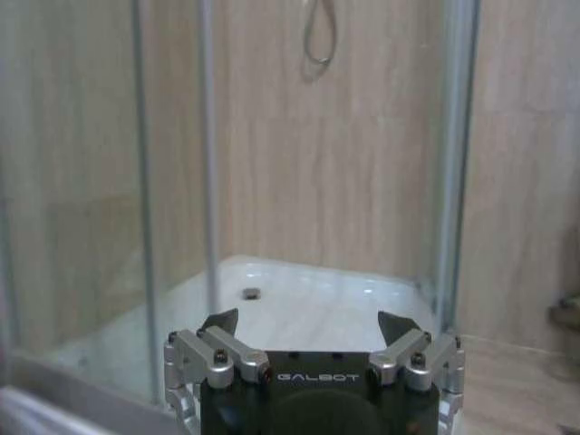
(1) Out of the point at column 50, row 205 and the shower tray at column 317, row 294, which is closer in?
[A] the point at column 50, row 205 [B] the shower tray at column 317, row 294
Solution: [A] the point at column 50, row 205
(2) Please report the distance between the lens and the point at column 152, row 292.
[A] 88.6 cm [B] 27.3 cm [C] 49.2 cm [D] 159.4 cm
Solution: [C] 49.2 cm
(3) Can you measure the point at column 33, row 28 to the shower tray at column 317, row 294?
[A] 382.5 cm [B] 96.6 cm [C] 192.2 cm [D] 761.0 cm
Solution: [B] 96.6 cm
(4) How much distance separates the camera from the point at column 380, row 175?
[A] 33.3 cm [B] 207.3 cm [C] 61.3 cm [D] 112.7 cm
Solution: [D] 112.7 cm
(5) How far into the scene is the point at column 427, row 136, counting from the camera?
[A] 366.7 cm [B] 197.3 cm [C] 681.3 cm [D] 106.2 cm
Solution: [D] 106.2 cm
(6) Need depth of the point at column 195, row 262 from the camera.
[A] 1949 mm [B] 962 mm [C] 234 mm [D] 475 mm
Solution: [D] 475 mm
